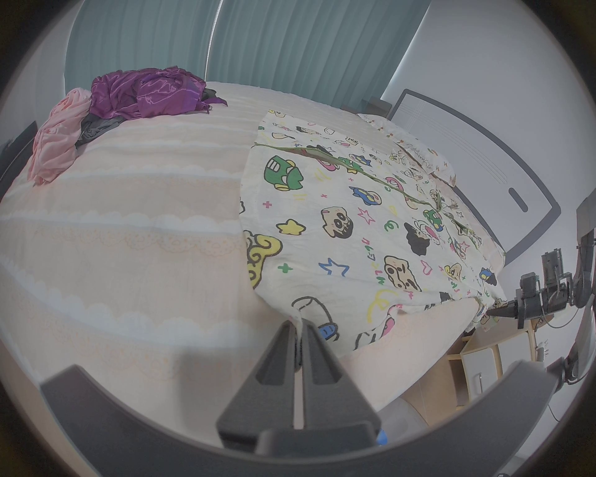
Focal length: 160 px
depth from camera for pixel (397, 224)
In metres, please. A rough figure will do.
0.18 meters or so.

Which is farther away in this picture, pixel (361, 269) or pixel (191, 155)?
Probably pixel (191, 155).

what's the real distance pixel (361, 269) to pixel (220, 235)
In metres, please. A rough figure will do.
About 0.11 meters.

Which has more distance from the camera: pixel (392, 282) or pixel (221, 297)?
Pixel (392, 282) is more distant.

